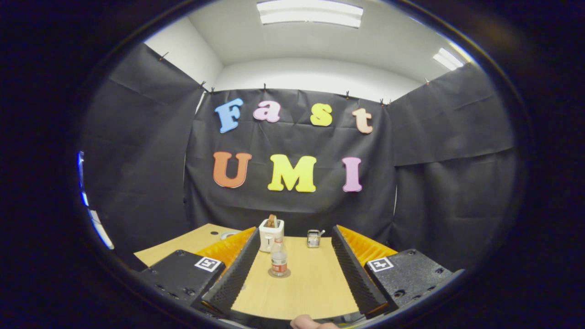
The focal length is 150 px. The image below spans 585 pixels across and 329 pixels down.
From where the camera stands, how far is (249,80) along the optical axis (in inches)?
54.65

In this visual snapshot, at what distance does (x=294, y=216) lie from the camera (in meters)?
1.023

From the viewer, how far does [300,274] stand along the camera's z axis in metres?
0.470

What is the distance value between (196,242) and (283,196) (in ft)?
2.269

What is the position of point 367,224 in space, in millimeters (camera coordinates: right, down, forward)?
(577, 510, 1045)

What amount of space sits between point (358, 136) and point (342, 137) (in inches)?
6.02

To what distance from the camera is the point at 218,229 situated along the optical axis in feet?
2.837

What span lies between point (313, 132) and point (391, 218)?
42.57 inches

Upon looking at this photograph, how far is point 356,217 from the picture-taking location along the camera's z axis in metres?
1.050

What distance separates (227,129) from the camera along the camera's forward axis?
1.132 meters

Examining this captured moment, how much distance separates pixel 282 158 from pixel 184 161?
2.786 feet

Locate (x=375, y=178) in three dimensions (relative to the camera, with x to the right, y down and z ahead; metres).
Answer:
(0.649, 0.081, 1.113)

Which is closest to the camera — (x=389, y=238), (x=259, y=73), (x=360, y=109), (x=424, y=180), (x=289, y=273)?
(x=289, y=273)

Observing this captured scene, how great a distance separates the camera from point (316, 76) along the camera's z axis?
1.384m

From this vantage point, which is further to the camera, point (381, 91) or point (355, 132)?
point (381, 91)

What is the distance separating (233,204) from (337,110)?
4.051ft

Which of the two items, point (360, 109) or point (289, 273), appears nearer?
point (289, 273)

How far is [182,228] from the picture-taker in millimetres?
890

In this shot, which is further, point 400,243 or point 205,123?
point 205,123

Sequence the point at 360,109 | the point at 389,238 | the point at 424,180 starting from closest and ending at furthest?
the point at 424,180, the point at 389,238, the point at 360,109

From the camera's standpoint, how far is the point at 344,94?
1.287 metres

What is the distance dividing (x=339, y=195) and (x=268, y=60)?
2073 mm

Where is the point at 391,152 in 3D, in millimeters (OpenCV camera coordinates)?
(853, -179, 1140)
